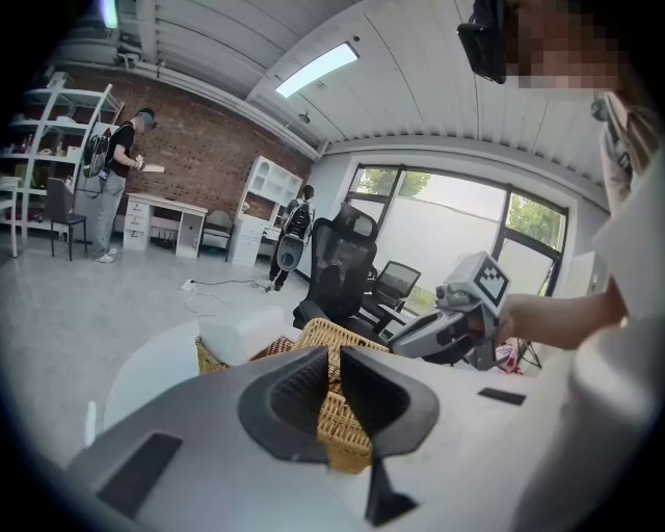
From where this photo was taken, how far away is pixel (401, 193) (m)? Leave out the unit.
2.365
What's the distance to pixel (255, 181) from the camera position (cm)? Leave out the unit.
241.5
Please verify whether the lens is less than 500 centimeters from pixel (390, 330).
yes
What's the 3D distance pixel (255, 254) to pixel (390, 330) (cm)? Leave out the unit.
252.3
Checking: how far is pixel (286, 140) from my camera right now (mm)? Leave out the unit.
2593
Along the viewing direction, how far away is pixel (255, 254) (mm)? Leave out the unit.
2586
